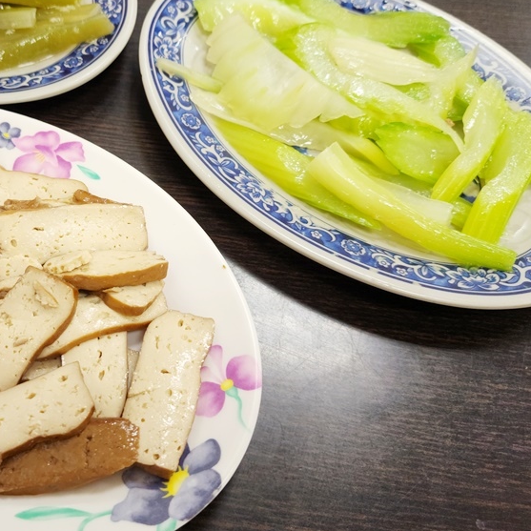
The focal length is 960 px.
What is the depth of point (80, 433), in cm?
31.6
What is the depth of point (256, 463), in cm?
35.2
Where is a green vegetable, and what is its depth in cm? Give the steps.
Location: (402, 214)
Edge pixels: (311, 161), (510, 268)
Size in the image = sqrt((510 - 311)^2 + (268 - 161)^2) = 226 px
Physical size: about 9.8 cm
Distance from the camera = focal length * physical size / size in the image = 960 * 9.8 / 226 = 41.6 cm
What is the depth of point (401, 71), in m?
0.482
